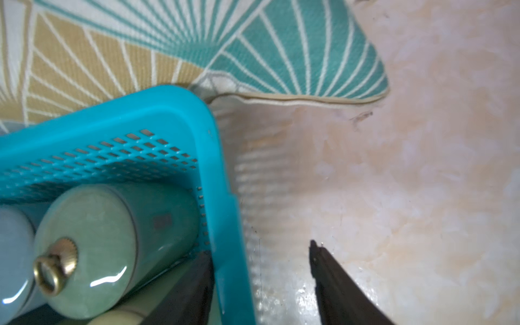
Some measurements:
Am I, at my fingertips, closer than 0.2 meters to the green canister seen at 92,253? Yes
